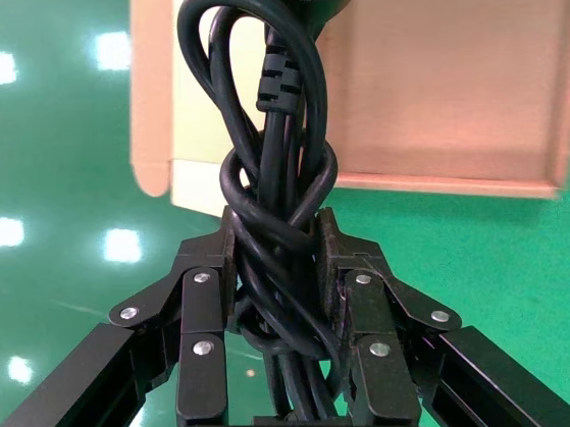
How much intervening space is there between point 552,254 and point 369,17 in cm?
19.7

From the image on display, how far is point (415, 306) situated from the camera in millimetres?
116

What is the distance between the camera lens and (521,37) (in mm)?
280

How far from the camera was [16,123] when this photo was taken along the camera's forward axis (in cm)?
47.7

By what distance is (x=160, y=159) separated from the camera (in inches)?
15.79

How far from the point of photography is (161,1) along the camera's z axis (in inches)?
14.65

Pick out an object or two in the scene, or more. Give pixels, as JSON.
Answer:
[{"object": "coiled thick black power cord", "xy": [276, 188]}]

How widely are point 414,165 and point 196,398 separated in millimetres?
268

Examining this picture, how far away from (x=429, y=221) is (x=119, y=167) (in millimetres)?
287

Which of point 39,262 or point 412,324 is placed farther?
point 39,262

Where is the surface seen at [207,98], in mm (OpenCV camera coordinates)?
(-66, -97, 371)

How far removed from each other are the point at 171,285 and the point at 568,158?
26.5 cm

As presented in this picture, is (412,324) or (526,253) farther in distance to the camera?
(526,253)

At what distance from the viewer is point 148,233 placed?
42.4 cm

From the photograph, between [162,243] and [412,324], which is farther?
[162,243]

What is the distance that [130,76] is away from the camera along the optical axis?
1.309ft

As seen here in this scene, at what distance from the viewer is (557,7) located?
0.883 ft

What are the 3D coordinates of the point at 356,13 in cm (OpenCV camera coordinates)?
(4.9, -14.0, 31.6)
